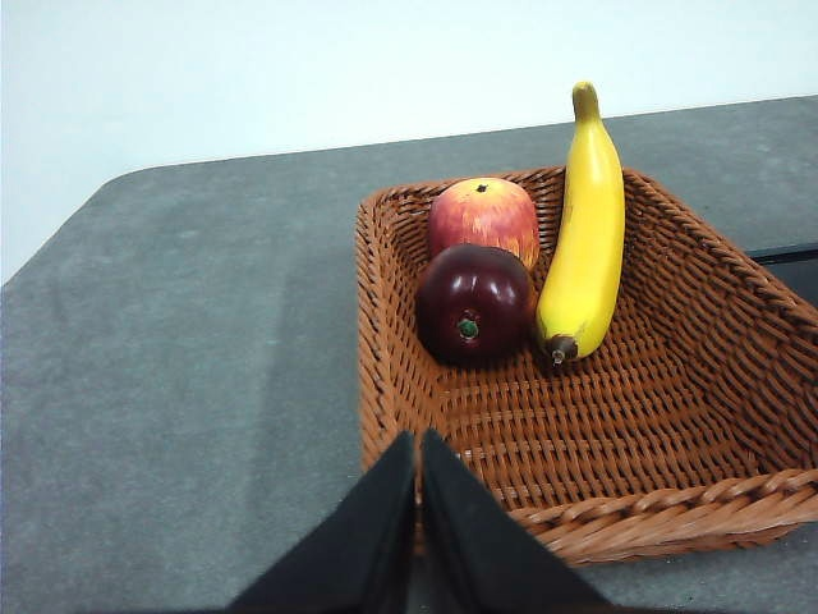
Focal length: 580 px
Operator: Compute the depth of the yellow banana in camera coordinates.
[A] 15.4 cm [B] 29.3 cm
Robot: [B] 29.3 cm
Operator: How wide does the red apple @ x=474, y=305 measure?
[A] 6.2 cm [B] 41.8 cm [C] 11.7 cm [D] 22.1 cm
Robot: [A] 6.2 cm
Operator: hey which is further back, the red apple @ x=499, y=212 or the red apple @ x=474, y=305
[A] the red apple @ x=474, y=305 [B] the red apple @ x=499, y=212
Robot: [B] the red apple @ x=499, y=212
